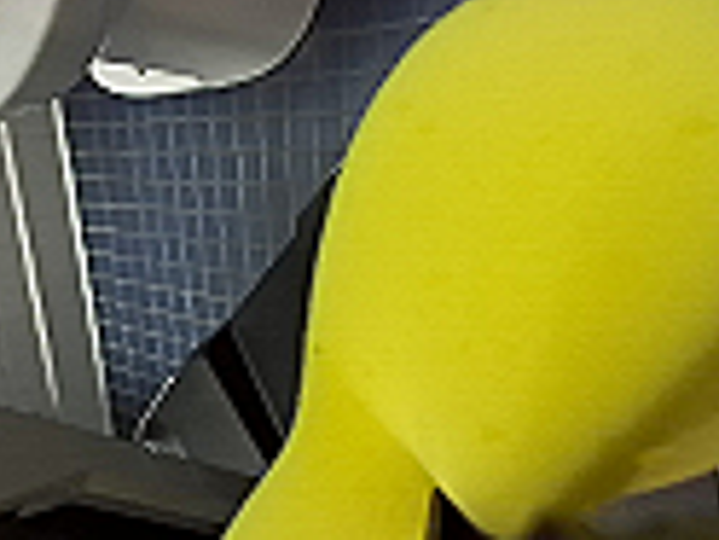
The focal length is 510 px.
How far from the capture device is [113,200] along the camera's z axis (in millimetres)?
1075

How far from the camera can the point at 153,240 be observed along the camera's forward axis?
1036 millimetres

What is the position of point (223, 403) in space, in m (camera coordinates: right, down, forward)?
(-0.149, 0.147, 0.566)

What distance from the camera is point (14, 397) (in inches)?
42.89

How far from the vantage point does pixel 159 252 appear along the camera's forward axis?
1033 mm

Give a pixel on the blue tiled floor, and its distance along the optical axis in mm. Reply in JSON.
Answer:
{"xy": [165, 211], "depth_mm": 995}

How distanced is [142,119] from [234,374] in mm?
614

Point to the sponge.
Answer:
(571,258)

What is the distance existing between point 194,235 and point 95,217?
305mm

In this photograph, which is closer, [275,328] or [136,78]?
[275,328]

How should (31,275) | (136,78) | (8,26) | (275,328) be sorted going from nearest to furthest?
(8,26) → (275,328) → (136,78) → (31,275)

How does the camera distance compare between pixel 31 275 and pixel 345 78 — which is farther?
pixel 31 275

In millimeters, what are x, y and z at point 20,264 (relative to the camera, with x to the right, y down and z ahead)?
(-691, -12, 1077)

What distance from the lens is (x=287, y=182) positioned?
0.817 m

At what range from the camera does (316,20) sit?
28.44 inches

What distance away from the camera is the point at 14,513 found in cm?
27.1

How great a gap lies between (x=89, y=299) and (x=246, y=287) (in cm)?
50.6

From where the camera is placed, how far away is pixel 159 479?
0.312 metres

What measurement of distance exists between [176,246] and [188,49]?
0.431 m
